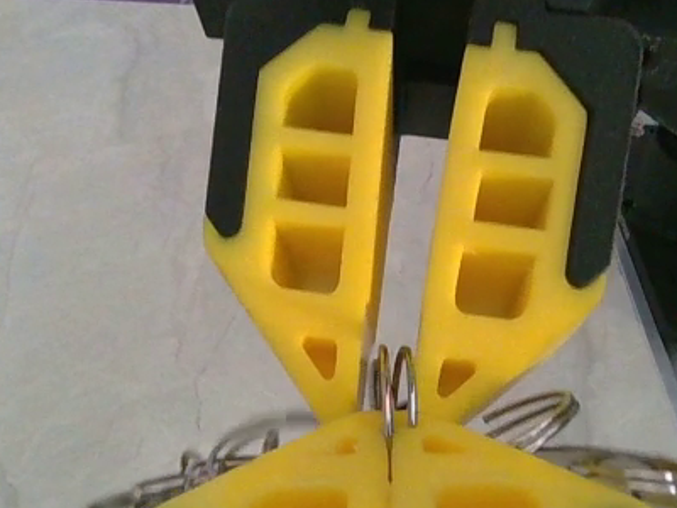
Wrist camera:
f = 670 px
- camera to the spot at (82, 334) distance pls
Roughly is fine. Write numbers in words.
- fifteen inches
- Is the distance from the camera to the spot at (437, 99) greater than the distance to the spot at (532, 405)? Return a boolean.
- false
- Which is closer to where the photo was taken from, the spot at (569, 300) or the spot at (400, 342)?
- the spot at (569, 300)
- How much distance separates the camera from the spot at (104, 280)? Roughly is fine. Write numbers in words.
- sixteen inches
